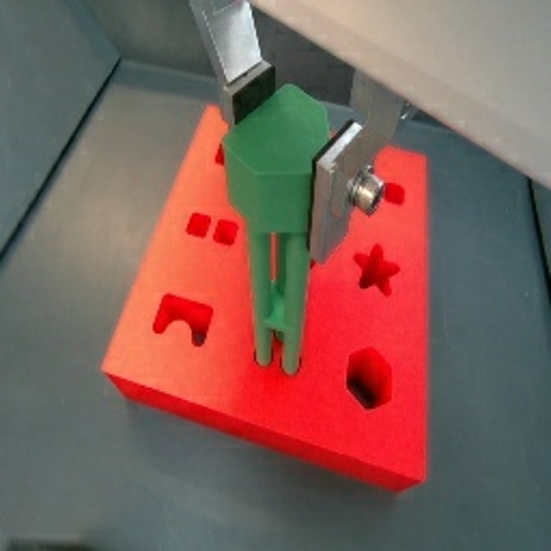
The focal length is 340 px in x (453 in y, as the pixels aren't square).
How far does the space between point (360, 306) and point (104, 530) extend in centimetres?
22.9

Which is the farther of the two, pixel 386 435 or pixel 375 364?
pixel 375 364

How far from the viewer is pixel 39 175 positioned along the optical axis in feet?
1.203

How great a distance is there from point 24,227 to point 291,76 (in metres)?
0.331

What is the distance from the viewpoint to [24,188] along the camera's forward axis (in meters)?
0.355

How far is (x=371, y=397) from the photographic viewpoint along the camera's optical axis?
28.0 cm

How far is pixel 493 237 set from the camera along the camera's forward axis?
355 millimetres

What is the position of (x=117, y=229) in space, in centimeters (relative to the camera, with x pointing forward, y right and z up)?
(34.9, -15.8, 3.6)

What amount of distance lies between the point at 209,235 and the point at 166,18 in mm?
256

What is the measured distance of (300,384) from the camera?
239 mm

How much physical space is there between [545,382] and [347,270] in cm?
19.5

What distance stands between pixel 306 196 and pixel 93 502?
24.3 cm

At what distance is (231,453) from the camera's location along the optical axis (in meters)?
0.266

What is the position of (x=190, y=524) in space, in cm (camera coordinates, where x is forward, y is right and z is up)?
(24.6, -5.8, -13.8)

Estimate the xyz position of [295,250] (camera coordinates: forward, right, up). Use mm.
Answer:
(154, 12, 8)

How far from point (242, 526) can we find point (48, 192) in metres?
0.327

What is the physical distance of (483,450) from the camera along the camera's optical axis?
0.271 metres

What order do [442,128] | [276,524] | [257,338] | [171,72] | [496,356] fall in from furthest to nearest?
1. [171,72]
2. [442,128]
3. [496,356]
4. [276,524]
5. [257,338]

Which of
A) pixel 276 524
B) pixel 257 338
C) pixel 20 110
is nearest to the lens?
pixel 257 338

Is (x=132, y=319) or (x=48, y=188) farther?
(x=48, y=188)

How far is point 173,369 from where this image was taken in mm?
242

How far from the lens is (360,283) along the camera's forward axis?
0.309 metres

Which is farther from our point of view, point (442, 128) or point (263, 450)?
point (442, 128)
